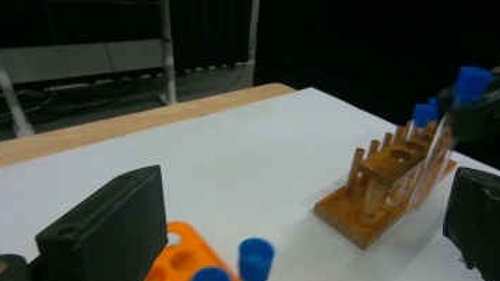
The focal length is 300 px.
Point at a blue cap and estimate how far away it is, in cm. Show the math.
Pixel: (257, 252)
Edges: (239, 262), (271, 262)
Apparent size = 271 - 239 = 32 px
True size: about 1.4 cm
Depth = focal length * true size / apparent size = 300 * 1.4 / 32 = 13.1 cm
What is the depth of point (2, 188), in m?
0.30
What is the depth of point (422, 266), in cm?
29.1
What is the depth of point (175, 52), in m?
2.18
